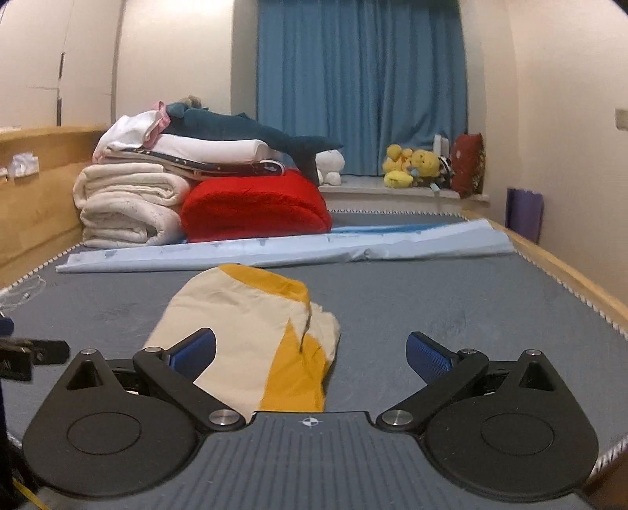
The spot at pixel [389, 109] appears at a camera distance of two hundred one centimetres.
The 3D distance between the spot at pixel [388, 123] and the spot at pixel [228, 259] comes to one hundred seventy-seven centimetres.
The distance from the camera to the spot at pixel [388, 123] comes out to two hundred six centimetres.
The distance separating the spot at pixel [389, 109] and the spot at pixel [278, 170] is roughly one hundred thirty-eight centimetres.
